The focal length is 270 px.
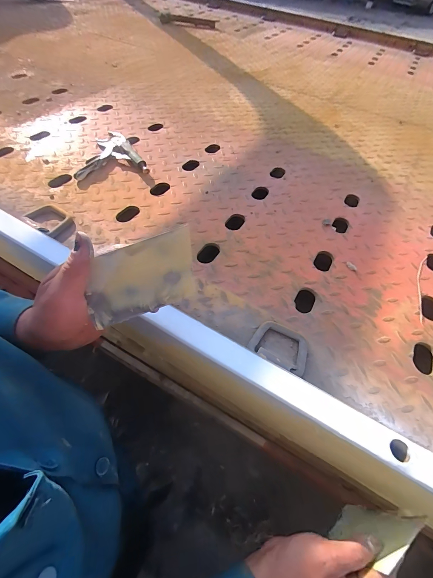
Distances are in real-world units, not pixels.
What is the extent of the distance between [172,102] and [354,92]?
77.7 cm

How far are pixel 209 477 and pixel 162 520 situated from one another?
0.831 ft

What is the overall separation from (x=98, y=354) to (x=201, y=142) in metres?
1.228

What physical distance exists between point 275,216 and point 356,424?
43.2cm

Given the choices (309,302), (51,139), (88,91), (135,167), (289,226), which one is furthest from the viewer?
(88,91)

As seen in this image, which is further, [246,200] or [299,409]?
[246,200]

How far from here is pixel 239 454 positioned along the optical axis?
1320 millimetres

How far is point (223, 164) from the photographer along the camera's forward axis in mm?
715

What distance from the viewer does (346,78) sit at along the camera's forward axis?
47.23 inches

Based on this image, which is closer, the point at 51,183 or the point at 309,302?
the point at 309,302

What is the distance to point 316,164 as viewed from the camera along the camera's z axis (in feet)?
2.443

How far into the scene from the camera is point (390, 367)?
0.411 m

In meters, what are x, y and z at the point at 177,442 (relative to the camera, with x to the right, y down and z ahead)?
(-0.204, 0.805, 1.420)

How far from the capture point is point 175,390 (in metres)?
1.112

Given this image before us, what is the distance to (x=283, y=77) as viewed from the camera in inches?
45.62

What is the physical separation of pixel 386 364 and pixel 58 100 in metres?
1.167

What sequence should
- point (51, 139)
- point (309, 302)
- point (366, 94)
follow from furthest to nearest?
point (366, 94)
point (51, 139)
point (309, 302)

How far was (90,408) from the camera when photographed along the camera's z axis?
0.327 m

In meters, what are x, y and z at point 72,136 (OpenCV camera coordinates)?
(-0.401, -0.425, 0.753)

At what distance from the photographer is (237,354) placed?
350 millimetres

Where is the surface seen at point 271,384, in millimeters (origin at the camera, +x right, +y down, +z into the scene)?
(67, 116, 329)

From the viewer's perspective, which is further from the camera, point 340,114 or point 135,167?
point 340,114

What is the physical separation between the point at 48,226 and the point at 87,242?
14.24 inches
